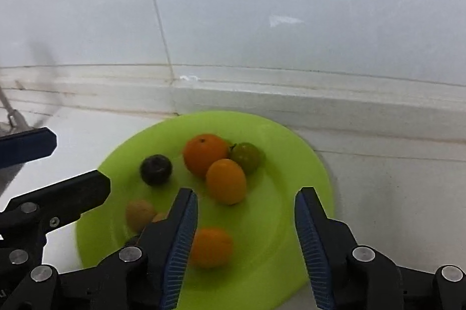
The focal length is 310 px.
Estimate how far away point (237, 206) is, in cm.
25.0
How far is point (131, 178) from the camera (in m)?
0.28
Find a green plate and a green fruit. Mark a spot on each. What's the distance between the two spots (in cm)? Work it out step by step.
Green plate: at (265, 271), depth ≈ 19.7 cm
Green fruit: at (245, 154), depth ≈ 26.6 cm
Difference in the image plane ≈ 7.7 cm
Depth difference = 26.6 - 19.7 = 6.9 cm
Total distance = √(difference in the image plane² + depth difference²) = √(7.7² + 6.9²) = 10.3 cm
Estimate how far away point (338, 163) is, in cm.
28.2
